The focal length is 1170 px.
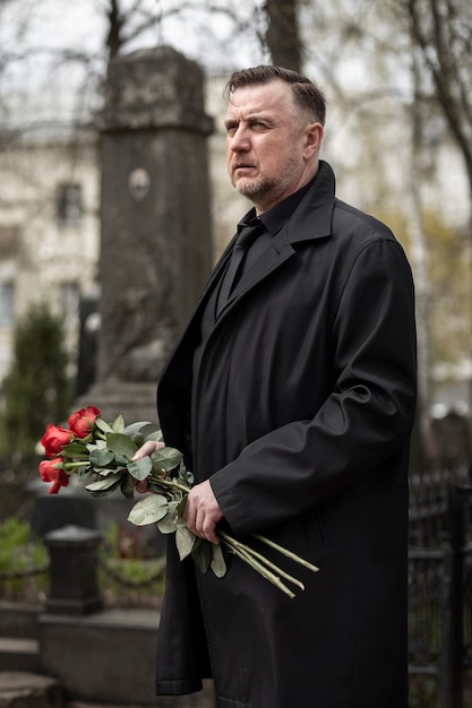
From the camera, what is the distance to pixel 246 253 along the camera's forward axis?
3121 millimetres

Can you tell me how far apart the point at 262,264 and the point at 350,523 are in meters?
0.68

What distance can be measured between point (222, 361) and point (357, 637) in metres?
0.75

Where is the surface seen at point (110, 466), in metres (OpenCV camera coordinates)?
(-0.33, 0.29, 3.03)

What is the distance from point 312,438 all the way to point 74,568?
3.66m

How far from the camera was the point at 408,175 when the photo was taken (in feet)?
93.5

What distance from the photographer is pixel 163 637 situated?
3.12m

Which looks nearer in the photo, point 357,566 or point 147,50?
point 357,566

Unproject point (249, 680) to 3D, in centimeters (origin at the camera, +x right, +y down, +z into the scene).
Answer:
(3, 79, 283)

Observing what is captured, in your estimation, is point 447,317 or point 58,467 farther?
point 447,317

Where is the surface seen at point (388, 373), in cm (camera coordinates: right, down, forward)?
(36, 5, 275)

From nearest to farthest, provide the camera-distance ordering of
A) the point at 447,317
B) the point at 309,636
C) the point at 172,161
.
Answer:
the point at 309,636, the point at 172,161, the point at 447,317

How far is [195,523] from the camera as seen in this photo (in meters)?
2.82

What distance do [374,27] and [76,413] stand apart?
1691cm

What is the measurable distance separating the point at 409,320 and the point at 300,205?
1.43 feet

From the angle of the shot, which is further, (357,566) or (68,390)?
(68,390)

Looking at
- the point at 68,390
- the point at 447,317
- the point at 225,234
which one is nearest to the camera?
the point at 68,390

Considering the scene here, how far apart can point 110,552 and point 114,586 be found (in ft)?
2.44

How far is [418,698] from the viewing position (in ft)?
18.9

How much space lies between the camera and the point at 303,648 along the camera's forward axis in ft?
9.03

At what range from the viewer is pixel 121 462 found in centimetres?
302

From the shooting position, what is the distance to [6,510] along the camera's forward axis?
1070 centimetres

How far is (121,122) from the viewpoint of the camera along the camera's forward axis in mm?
8492
